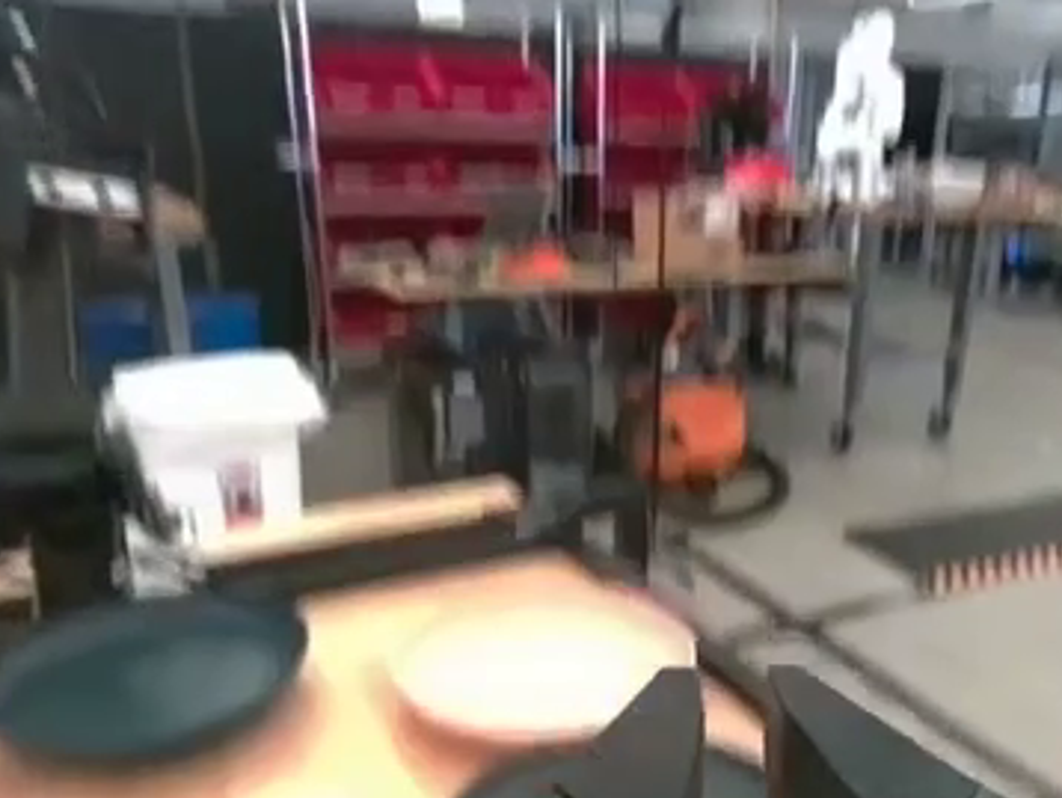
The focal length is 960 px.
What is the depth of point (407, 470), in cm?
311.2
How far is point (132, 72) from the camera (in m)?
3.302
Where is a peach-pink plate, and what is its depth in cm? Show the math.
Location: (520, 671)
Opposite edges: (397, 688), (691, 654)
Apparent size = √((691 − 397)² + (688 − 654)²) = 296 px
Physical size ≈ 18.9 cm
Depth = focal length × physical size / apparent size = 960 × 18.9 / 296 = 61.3 cm
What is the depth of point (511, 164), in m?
3.799
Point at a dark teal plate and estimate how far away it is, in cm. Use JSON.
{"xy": [137, 680], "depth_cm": 59.3}
